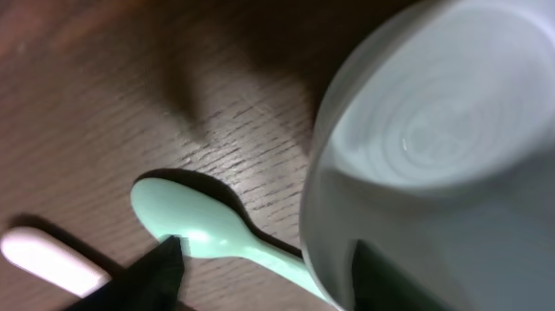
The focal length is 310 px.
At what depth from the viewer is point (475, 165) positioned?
130 mm

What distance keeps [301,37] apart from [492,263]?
0.109m

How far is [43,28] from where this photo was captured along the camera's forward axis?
95 mm

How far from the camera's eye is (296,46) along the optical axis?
0.104 metres

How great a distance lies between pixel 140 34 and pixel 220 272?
0.373 ft

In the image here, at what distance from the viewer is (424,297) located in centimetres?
6.4

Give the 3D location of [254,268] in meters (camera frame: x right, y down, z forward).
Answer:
(-0.012, 0.056, 0.154)

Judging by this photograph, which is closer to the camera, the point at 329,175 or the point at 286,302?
the point at 329,175

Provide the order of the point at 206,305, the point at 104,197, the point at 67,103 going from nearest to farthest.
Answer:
the point at 67,103 → the point at 104,197 → the point at 206,305

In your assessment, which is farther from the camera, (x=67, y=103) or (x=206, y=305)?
(x=206, y=305)

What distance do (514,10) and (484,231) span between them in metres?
0.081

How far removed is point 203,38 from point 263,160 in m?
0.051

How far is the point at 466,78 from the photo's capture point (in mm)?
110

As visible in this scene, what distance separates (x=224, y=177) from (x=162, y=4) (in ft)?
0.220

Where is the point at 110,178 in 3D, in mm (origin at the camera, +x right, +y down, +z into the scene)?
(-68, 9, 124)

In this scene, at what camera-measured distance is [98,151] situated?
11.8 centimetres

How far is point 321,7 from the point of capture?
9.9 cm

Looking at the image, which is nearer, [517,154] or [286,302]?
[517,154]

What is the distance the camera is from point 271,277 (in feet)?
0.520

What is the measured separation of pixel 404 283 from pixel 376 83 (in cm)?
6.4

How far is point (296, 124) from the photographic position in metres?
0.118

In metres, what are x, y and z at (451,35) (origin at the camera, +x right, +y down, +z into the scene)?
(0.056, -0.039, 0.101)

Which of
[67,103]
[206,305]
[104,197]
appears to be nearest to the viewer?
[67,103]
